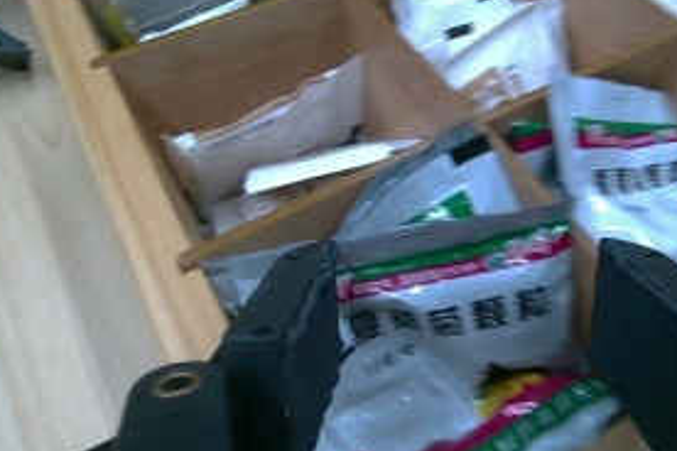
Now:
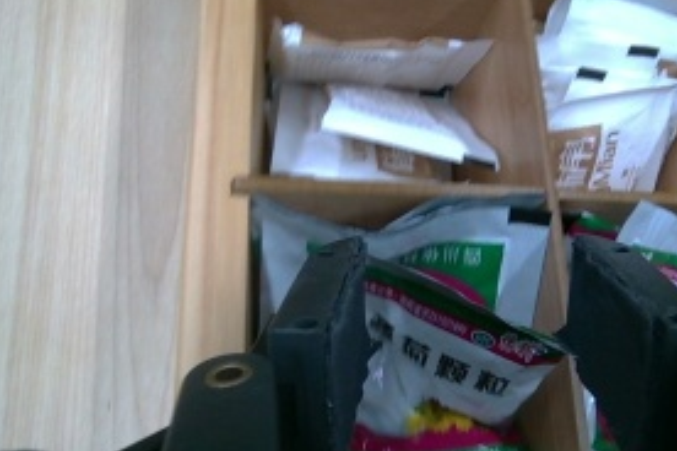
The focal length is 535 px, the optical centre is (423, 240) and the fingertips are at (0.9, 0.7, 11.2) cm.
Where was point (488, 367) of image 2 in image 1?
[518, 284]
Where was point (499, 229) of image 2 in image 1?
[451, 177]
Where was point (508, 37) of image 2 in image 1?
[374, 44]
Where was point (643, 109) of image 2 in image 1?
[522, 36]
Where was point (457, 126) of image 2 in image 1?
[375, 142]
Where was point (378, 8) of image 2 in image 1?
[252, 85]
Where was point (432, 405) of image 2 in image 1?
[494, 373]
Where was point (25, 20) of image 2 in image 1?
out of view
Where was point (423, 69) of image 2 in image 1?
[321, 116]
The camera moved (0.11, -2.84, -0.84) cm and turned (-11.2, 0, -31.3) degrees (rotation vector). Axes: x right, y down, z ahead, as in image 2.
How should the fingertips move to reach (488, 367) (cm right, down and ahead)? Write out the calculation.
Match in image 1: (518, 284)
Lens distortion: small
With the camera's turn undone = (518, 284) rotated by (11.2, 0, 31.3) degrees = (509, 227)
Shift in y = 227 - 367 = -140 px
Pixels from centre = 227 - 240 = -13 px
Depth = (focal length * move down - pixels from centre * move ahead) / shift = (535 * (-2.84) - (-13) * (-0.84)) / (-140) = (-1519.4 - 10.92) / (-140) = -1530.32 / (-140) = 10.9 cm
Right of the camera = (x - centre x) * depth / focal length = (488 - 423) * 10.9 / 535 = 1.3 cm
Down from the camera = (y - centre y) * depth / focal length = (367 - 240) * 10.9 / 535 = 2.6 cm
Offset = (right, down, depth) - fingertips = (1.3, 2.6, 10.9) - (0.9, 0.7, 11.2) = (0.4, 1.9, -0.3) cm
Between the fingers? maybe
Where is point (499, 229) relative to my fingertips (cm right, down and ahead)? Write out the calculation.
Match in image 1: (451, 177)
Lens distortion: small
With the camera's turn undone = (451, 177) rotated by (11.2, 0, 31.3) degrees = (511, 98)
Shift in y = 98 - 229 = -131 px
Pixels from centre = 98 - 240 = -142 px
Depth = (focal length * move down - pixels from centre * move ahead) / shift = (535 * (-2.84) - (-142) * (-0.84)) / (-131) = (-1519.4 - 119.28) / (-131) = -1638.68 / (-131) = 12.5 cm
Right of the camera = (x - centre x) * depth / focal length = (499 - 423) * 12.5 / 535 = 1.8 cm
Down from the camera = (y - centre y) * depth / focal length = (229 - 240) * 12.5 / 535 = -0.3 cm
Offset = (right, down, depth) - fingertips = (1.8, -0.3, 12.5) - (0.9, 0.7, 11.2) = (0.9, -1.0, 1.3) cm
Between the fingers? maybe
